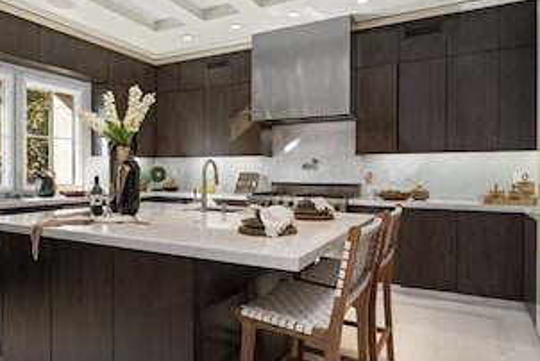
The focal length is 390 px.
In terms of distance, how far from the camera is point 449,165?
157 inches

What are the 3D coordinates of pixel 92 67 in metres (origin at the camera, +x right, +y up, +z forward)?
(-2.02, 1.30, 4.44)

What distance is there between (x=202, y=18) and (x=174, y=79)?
1.48 m

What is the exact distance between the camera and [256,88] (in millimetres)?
4543

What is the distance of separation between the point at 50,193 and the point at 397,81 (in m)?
3.75

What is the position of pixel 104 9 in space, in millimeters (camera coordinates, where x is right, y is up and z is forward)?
(-1577, 1634, 3710)

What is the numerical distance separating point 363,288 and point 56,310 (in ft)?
4.90

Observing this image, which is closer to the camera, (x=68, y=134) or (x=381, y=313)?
(x=381, y=313)

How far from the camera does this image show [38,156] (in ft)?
14.3

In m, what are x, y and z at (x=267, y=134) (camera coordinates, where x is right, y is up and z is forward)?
(-0.03, 0.57, 4.86)

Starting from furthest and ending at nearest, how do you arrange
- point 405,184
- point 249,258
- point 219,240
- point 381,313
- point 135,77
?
point 135,77
point 405,184
point 381,313
point 219,240
point 249,258

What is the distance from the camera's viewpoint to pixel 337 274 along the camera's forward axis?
199 centimetres

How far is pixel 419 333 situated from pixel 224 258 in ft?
6.72

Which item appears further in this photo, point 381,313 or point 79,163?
point 79,163

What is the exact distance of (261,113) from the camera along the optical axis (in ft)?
14.8

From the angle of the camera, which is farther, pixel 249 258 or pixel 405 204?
pixel 405 204

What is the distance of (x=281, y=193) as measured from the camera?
456 centimetres

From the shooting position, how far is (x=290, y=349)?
205 cm

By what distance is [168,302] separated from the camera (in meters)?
1.58

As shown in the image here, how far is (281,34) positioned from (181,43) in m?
1.30

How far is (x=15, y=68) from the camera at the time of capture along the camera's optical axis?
4034 mm

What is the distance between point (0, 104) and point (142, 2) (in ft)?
6.04

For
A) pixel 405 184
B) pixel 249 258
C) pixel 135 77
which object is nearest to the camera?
pixel 249 258
